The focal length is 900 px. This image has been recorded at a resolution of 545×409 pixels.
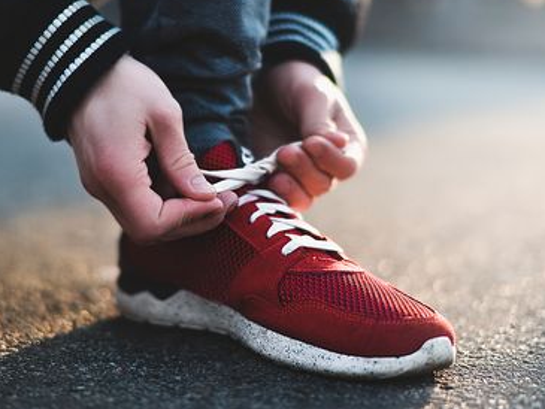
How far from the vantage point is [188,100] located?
0.72 metres

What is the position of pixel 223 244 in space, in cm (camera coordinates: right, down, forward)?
(-4, 3, 75)

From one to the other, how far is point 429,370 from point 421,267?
423 millimetres

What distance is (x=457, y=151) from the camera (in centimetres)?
219

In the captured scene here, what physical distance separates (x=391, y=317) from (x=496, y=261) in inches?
19.2

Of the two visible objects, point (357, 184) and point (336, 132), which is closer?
point (336, 132)

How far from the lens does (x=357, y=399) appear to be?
637 mm

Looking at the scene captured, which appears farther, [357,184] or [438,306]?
[357,184]

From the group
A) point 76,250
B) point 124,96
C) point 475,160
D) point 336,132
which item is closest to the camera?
point 124,96

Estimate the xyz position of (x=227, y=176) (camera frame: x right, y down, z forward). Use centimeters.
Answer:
(-4, -2, 74)

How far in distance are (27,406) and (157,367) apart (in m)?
0.12

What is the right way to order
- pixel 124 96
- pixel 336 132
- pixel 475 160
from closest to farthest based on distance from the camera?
pixel 124 96 → pixel 336 132 → pixel 475 160

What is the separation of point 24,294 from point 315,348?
0.39m

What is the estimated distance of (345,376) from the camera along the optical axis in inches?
26.3

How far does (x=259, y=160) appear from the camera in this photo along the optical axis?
0.83 meters

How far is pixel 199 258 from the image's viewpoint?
77cm

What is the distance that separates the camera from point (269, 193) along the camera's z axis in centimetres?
78

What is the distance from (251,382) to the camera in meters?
0.67

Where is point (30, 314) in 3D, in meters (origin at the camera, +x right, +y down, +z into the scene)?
(-0.24, 0.11, 0.86)

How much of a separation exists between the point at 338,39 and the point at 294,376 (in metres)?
0.38

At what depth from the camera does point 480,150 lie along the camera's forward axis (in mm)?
2220

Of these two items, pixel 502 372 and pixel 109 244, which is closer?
pixel 502 372

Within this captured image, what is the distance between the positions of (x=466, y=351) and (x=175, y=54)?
348 millimetres
